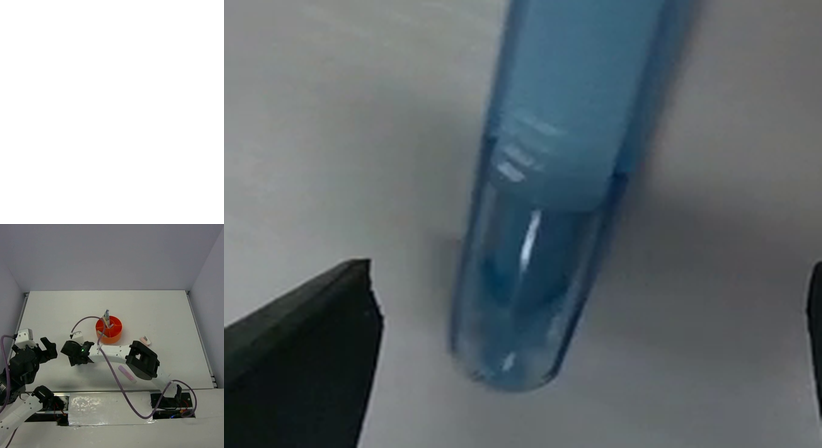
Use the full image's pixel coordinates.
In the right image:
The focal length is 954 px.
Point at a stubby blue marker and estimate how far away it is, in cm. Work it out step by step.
Location: (564, 136)
Edges: (484, 125), (640, 161)
Span in the image = √((640 − 484)² + (161 − 125)²) = 160 px
Real span ≈ 2.5 cm
Depth = focal length × real span / span in the image = 954 × 2.5 / 160 = 14.9 cm
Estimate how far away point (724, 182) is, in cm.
16.0
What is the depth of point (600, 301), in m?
0.167
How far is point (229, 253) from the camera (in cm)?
17.0
